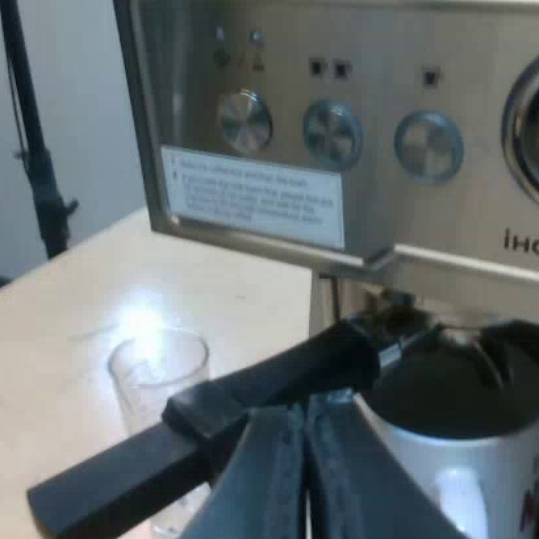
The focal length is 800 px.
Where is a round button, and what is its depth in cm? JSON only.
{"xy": [245, 124], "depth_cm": 24.9}
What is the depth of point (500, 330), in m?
0.331
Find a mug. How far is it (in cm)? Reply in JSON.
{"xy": [467, 434], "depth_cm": 30.3}
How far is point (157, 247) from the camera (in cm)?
78.7
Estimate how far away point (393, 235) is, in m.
0.239
